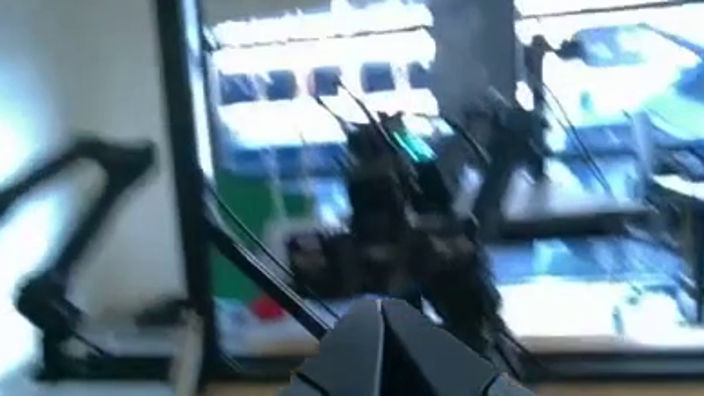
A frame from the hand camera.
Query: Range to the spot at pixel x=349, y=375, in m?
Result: 0.07 m.
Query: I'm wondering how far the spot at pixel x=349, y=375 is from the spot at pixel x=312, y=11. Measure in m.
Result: 3.32 m.
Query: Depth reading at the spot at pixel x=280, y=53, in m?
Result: 3.29 m.
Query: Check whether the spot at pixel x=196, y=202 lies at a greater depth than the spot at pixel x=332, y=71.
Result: No.
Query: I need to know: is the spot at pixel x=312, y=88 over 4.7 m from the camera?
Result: No.
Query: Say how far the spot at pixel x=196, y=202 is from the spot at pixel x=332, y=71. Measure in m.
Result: 2.61 m.
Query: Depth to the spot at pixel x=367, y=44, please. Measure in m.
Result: 3.22 m.
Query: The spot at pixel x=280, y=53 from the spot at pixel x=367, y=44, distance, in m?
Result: 0.49 m.
